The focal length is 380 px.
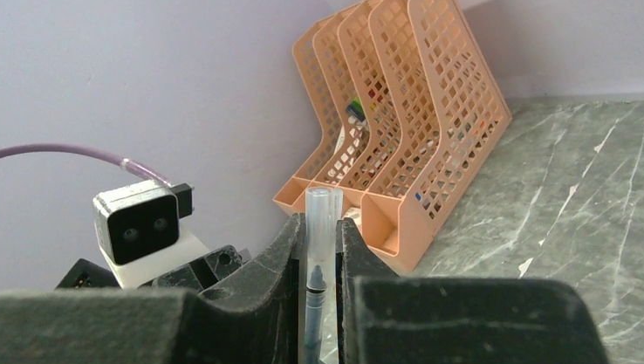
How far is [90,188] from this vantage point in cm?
66.2

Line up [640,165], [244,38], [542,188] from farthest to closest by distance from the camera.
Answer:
[244,38]
[542,188]
[640,165]

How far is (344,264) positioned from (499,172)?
52.5 cm

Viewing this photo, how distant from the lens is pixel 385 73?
1.875 feet

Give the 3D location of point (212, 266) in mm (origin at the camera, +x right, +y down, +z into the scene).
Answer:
(-68, 52, 238)

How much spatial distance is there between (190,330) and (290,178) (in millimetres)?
802

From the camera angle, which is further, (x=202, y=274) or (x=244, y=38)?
(x=244, y=38)

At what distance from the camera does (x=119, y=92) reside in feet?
2.170

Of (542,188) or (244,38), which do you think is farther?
(244,38)

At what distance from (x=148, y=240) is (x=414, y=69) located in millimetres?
497

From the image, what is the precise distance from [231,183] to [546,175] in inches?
22.21

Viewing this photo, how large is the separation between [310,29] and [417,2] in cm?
29.5

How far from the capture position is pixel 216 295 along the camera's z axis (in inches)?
3.01

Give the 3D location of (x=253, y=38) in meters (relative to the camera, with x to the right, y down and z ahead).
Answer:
(-0.136, -0.286, 0.759)

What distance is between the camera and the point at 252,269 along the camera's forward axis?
0.095m

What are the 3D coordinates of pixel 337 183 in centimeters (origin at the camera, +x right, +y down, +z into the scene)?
(2.9, 0.3, 70.5)

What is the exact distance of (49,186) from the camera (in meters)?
0.634

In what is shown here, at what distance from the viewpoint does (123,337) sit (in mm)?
34

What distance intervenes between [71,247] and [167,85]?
32.3cm

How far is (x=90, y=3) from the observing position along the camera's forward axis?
2.046 feet

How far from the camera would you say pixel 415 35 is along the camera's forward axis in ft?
1.609

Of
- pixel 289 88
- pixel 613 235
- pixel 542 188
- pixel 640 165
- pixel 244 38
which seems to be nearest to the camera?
pixel 613 235

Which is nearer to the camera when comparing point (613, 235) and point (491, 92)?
point (613, 235)
